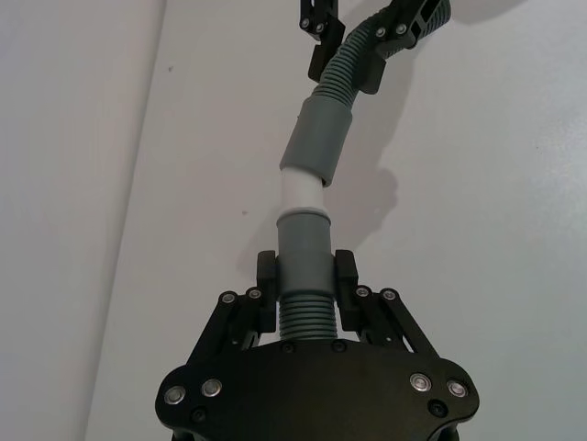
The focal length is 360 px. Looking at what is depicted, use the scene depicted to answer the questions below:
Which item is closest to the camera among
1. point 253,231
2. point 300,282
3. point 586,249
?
point 300,282

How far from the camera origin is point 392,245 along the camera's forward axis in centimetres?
27.9

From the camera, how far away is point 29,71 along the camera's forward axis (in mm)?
362

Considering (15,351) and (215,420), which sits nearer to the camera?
(215,420)

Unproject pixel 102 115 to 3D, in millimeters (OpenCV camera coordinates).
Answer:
(-232, -130, 436)

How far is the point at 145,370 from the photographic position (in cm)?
32.3

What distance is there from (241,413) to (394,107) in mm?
272

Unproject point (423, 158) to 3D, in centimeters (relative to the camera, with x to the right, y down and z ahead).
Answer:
(10.2, -5.0, 28.2)

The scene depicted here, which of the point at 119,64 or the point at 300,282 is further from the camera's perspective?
the point at 119,64

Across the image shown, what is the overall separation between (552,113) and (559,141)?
22mm

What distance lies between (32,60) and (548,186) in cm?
47.6

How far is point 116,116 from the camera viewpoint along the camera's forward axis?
1.483 ft

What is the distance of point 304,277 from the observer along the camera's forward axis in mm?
149

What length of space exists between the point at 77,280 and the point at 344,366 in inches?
14.50

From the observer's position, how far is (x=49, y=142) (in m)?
0.38

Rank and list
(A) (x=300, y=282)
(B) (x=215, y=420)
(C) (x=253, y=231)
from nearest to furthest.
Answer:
(B) (x=215, y=420)
(A) (x=300, y=282)
(C) (x=253, y=231)

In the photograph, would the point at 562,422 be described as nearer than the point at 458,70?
Yes

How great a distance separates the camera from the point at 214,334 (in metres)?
0.13

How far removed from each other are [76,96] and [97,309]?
0.792 feet

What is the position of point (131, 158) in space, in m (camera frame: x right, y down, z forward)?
(-0.198, -0.078, 0.442)

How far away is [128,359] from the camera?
1.096 feet

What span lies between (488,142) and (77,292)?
0.41 meters

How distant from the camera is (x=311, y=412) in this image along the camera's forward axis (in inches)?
3.58
